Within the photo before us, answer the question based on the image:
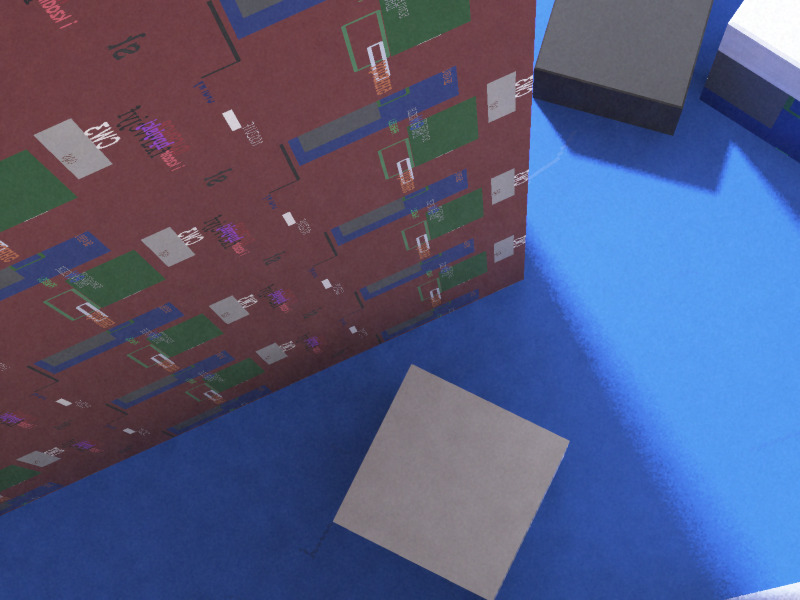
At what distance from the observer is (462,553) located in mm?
342

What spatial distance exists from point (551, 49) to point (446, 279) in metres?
0.063

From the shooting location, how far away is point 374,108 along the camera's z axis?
220 mm

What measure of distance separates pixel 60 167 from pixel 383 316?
0.171 meters

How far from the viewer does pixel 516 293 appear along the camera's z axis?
38.9cm

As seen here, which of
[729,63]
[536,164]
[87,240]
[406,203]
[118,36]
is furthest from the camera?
[536,164]

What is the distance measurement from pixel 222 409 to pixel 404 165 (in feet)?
0.464

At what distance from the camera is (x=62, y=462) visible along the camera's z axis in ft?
1.174

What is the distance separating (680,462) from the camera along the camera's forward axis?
0.379m

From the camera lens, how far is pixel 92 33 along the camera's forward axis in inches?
6.34

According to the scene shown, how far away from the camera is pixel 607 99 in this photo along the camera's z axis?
0.381 metres

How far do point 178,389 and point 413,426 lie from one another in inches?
1.96

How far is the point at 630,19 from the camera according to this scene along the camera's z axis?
37.5 cm

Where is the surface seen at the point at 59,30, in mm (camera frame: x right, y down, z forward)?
(-32, -26, 157)

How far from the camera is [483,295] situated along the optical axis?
386 millimetres

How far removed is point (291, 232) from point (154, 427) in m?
0.117

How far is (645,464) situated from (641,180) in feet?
0.220

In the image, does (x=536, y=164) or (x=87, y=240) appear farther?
(x=536, y=164)

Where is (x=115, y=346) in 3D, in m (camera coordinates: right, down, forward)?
(-0.048, 0.008, 0.282)

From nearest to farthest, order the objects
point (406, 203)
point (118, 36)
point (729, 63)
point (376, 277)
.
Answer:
point (118, 36), point (406, 203), point (376, 277), point (729, 63)

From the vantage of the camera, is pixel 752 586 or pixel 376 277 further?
pixel 752 586

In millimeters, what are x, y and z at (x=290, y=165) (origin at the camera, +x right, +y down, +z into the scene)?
(-15, -19, 228)

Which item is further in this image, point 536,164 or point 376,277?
point 536,164
